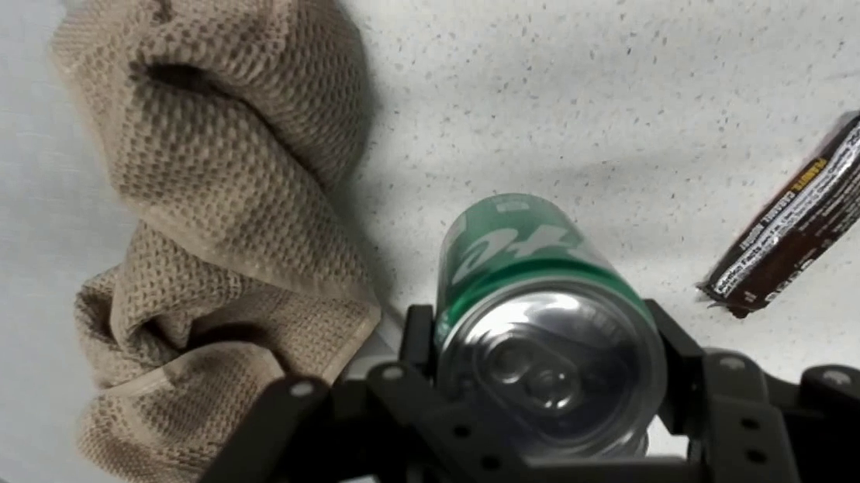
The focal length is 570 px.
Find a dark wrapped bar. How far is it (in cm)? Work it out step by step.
Location: (806, 218)
Opposite edges: (783, 189), (839, 238)
Apparent size = √((839 - 783)² + (238 - 189)²) = 74 px
Physical size ≈ 3.7 cm
Depth = focal length × physical size / apparent size = 570 × 3.7 / 74 = 28.5 cm
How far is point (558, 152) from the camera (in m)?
0.29
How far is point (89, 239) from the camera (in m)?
0.29
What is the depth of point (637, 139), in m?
0.29
